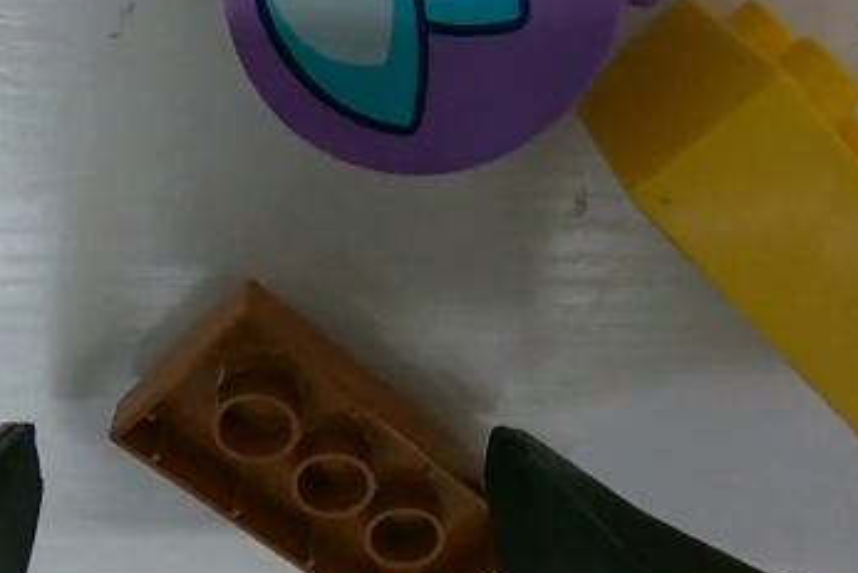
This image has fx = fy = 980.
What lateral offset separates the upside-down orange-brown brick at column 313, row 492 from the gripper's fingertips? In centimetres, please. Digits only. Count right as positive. 0.8
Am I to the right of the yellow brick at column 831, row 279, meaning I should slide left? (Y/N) N.
